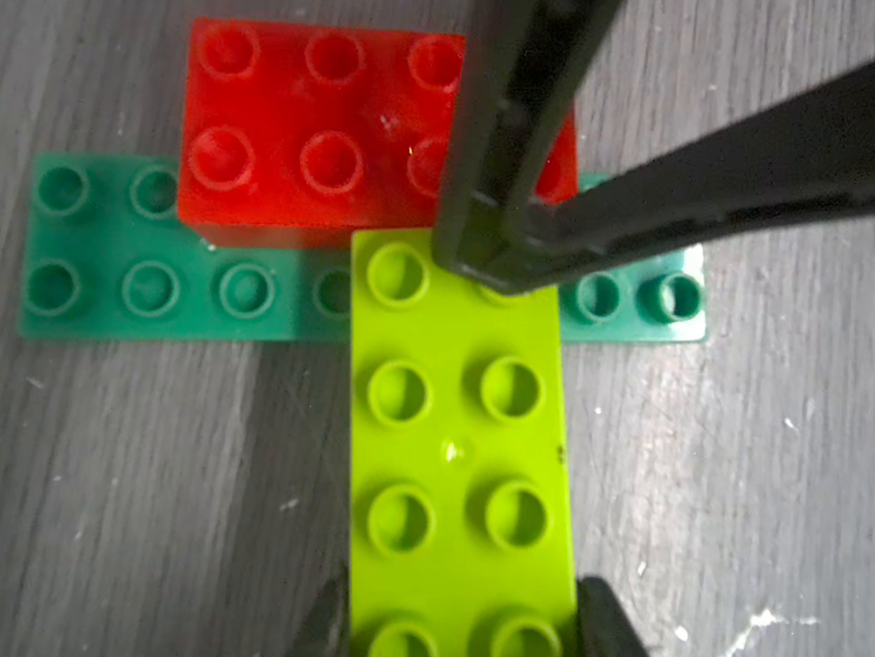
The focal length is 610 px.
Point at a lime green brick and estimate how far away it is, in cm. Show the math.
Pixel: (461, 514)
Edge pixels: (351, 476), (567, 467)
Apparent span = √((567 − 351)² + (476 − 467)²) = 216 px
Physical span ≈ 3.0 cm
Depth = focal length × physical span ÷ apparent span = 610 × 3.0 ÷ 216 = 8.5 cm
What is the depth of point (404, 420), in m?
0.09
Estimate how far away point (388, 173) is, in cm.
9.8
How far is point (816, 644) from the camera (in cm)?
13.2
